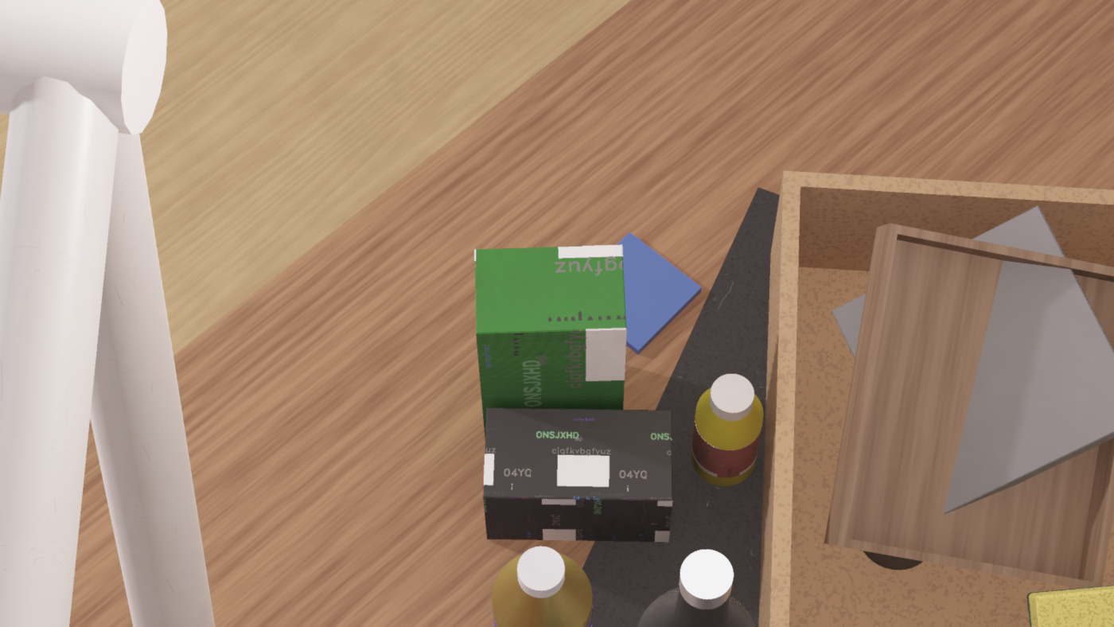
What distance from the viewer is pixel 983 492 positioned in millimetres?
1494

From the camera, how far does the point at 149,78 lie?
1011 millimetres

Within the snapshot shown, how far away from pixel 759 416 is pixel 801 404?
96mm

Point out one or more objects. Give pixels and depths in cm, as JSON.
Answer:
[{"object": "bottle", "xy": [542, 592], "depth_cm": 140.5}]

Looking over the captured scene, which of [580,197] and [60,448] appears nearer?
[60,448]

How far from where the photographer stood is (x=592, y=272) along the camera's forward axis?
149.9cm

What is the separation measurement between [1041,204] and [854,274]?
16.5cm

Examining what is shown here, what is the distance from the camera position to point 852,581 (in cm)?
157.8

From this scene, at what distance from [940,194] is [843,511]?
0.266 m

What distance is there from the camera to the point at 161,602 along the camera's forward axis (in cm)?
130.2

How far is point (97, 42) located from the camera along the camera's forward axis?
97.0cm

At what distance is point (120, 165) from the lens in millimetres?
1035

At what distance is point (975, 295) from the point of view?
151.2 cm

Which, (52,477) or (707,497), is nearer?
(52,477)

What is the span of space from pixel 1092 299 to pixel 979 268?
3.28 inches

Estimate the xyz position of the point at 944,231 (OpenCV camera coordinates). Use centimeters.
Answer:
(28.5, -6.1, 163.6)

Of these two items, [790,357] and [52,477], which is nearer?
[52,477]

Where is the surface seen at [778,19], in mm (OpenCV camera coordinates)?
(181, -240, 1812)
